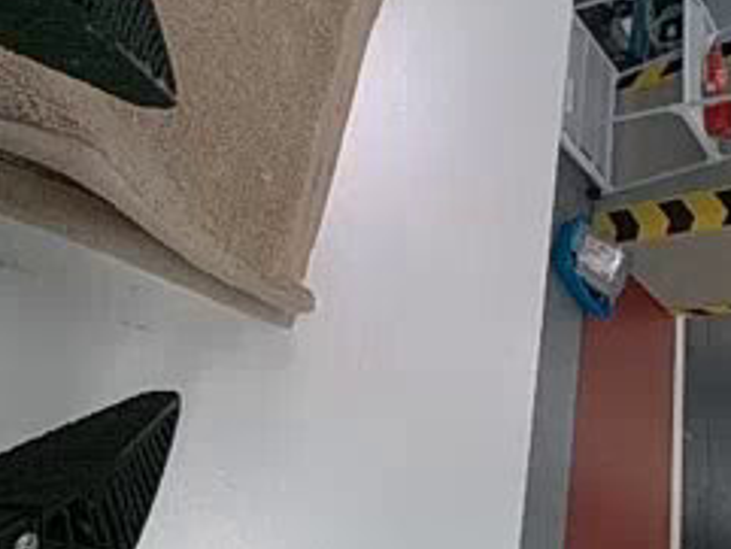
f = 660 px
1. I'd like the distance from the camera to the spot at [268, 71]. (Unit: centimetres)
31.0 cm.
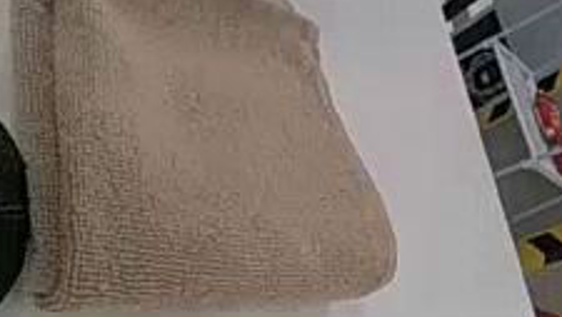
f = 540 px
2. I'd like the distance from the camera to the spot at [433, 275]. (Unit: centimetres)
39.7 cm.
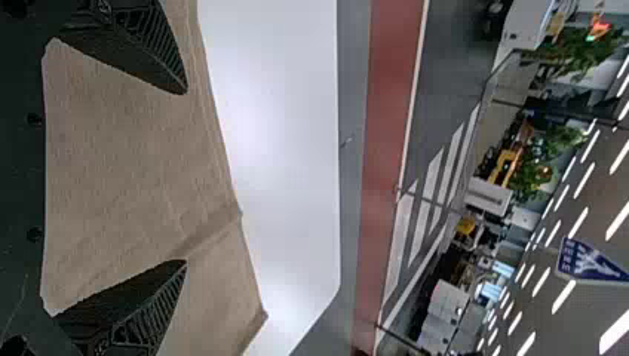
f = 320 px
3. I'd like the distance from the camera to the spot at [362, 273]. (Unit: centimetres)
372.4 cm.
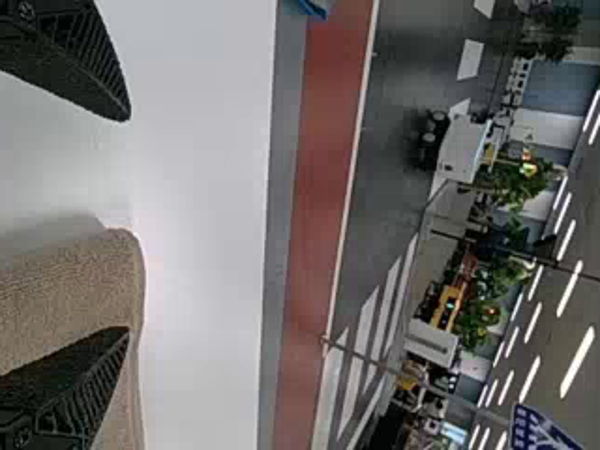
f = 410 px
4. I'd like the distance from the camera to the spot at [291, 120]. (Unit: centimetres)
210.0 cm.
